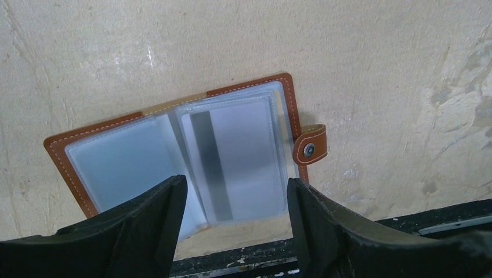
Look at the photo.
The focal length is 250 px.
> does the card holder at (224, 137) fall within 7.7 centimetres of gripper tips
Yep
